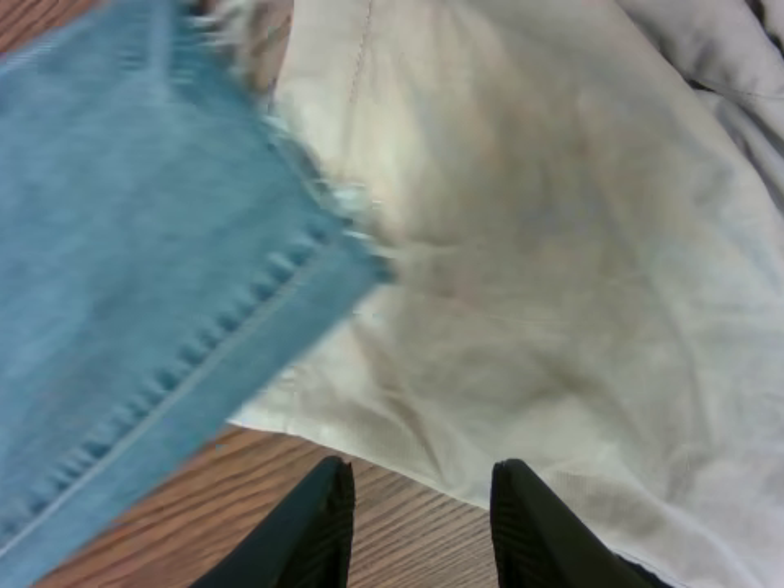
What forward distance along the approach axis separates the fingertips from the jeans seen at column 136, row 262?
10.6 centimeters
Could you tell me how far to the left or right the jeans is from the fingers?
left by 10.3 centimeters
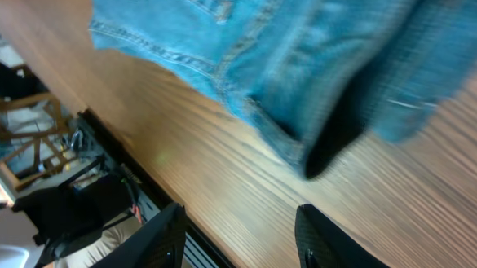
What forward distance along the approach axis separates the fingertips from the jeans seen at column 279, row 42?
15.0 centimeters
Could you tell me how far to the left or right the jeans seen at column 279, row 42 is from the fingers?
right by 3.1 centimeters
